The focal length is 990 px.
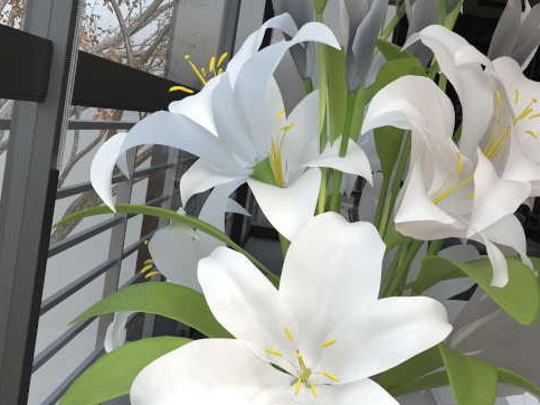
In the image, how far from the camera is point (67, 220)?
2.61 feet

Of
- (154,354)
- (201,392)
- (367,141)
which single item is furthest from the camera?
(367,141)

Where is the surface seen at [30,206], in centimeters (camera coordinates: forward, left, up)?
(150, 36, -1)

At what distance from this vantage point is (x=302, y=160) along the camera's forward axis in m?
0.81

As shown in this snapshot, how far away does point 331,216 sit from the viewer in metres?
0.72

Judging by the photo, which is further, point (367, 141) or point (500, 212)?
point (367, 141)

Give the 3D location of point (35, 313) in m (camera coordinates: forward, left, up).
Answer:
(1.55, 0.37, -0.17)

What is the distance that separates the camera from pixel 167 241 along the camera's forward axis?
847mm

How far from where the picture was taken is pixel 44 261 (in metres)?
1.55

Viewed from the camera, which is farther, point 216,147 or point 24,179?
point 24,179

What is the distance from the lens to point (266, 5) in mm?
4095

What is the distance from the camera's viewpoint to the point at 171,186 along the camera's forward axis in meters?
4.76

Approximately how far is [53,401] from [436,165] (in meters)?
2.42

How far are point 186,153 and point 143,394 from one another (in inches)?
173

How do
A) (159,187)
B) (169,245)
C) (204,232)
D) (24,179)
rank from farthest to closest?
(159,187), (24,179), (169,245), (204,232)

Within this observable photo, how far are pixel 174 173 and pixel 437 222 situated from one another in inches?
163

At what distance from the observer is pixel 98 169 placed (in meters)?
0.71

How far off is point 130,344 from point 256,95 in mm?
207

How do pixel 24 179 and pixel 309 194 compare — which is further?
pixel 24 179

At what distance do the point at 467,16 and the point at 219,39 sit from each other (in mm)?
1964

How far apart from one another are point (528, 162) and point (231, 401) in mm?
275

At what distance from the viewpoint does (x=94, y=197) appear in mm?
7572

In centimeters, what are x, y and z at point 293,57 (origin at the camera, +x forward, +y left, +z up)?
(88, -2, 13)
